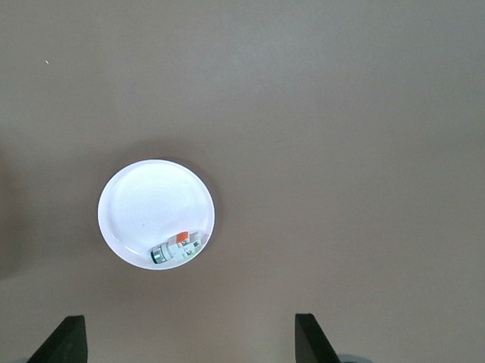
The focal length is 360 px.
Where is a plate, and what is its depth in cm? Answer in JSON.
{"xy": [153, 201], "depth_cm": 57.2}
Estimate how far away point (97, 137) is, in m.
0.546
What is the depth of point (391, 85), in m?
0.543
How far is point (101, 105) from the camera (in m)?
0.534
